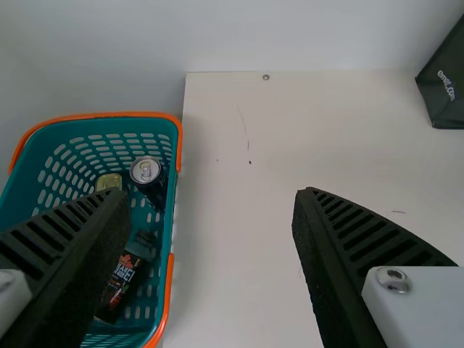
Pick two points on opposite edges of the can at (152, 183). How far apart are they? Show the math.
Actual size ≈ 5.4 cm
Endpoints: (140, 191), (165, 175)
Size in the image = √((165 − 140)² + (191 − 175)²) = 30 px
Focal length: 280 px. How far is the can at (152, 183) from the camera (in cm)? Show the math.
Depth = focal length × actual size ÷ size in the image = 280 × 5.4 ÷ 30 = 50.4 cm
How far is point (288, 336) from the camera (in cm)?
38.0
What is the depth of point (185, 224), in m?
0.457
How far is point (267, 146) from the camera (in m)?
0.518
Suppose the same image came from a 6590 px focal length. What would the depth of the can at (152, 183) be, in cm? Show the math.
Depth = focal length × actual size ÷ size in the image = 6590 × 5.4 ÷ 30 = 1186.2 cm
